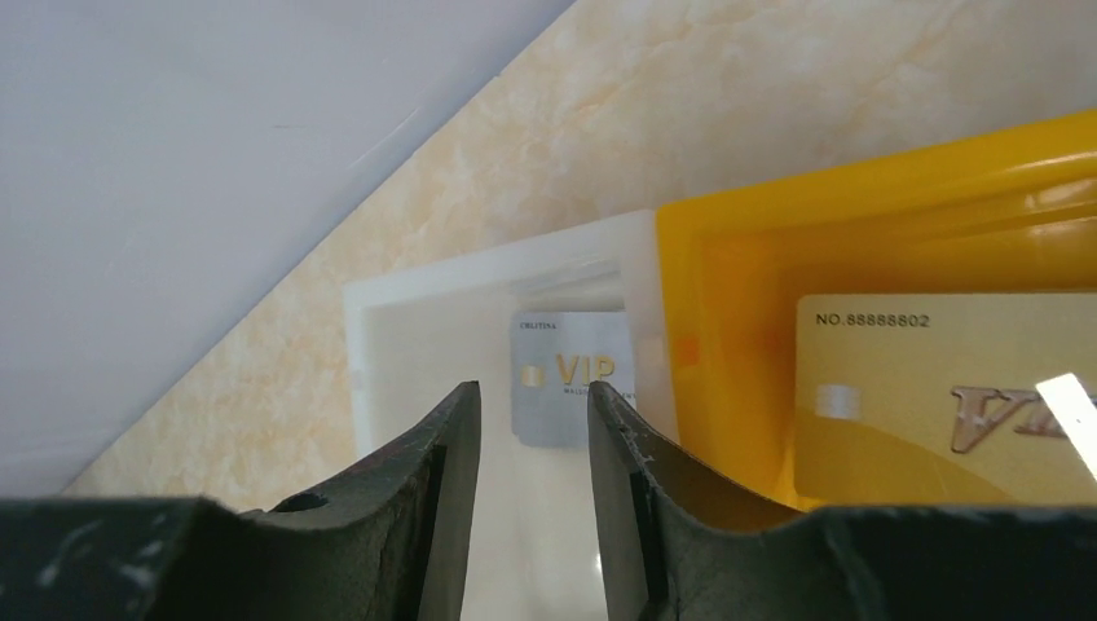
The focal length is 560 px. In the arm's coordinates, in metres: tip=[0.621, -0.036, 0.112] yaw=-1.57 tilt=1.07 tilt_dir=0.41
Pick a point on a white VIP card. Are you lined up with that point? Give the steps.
White VIP card: pixel (569, 346)
Where the gripper would land if it went straight down: (662, 379)
Offset right in the image ≈ -0.036 m
Offset up in the image ≈ 0.013 m
Image right, in the arm's axes = (cos(yaw), sin(yaw)) = (cos(-1.57), sin(-1.57)) = (0.001, -1.000)
Image up, in the arm's axes = (-sin(yaw), cos(yaw)) = (1.000, 0.001)
Move = offset right × image right + offset up × image up = -0.036 × (0.001, -1.000) + 0.013 × (1.000, 0.001) = (0.013, 0.036) m
New position = tip + move = (0.621, -0.036) + (0.013, 0.036) = (0.634, 0.000) m
Length of the move = √(0.013² + 0.036²) = 0.038 m
Lined up (within 0.02 m)? 0.038 ≥ 0.02, so no
